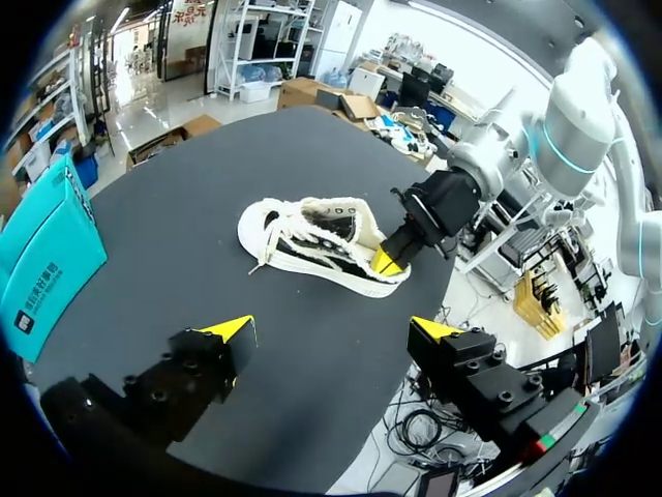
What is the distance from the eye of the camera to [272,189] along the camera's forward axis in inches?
15.75

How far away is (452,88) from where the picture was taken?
3030 mm

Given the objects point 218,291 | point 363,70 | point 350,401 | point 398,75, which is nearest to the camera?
point 350,401

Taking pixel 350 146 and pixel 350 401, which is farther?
pixel 350 146

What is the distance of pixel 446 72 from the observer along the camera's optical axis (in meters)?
2.76

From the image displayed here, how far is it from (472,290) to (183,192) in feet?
5.96

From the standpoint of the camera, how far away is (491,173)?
0.719ft

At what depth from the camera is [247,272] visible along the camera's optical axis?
29.2 cm

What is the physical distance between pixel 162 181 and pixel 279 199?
0.26 m

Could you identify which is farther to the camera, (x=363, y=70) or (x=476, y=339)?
(x=363, y=70)

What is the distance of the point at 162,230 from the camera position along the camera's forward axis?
283 mm

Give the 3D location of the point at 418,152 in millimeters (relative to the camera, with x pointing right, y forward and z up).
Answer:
(542, 1237, 575)

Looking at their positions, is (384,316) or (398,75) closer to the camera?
(384,316)

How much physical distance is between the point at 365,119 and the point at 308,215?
1.35 m

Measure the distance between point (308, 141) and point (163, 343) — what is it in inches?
21.94

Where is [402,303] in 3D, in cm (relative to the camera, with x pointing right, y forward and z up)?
(11.3, 33.3, -9.9)

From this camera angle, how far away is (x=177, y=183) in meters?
0.35

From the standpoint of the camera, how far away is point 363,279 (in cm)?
30.6

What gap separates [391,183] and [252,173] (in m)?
0.33

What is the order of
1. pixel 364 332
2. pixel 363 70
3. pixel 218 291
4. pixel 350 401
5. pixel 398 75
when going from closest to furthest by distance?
pixel 350 401, pixel 218 291, pixel 364 332, pixel 363 70, pixel 398 75

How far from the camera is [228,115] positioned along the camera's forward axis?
2.04 m

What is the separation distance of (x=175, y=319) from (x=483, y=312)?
1826 millimetres

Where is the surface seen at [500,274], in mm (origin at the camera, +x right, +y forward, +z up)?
(1355, 1385, -260)
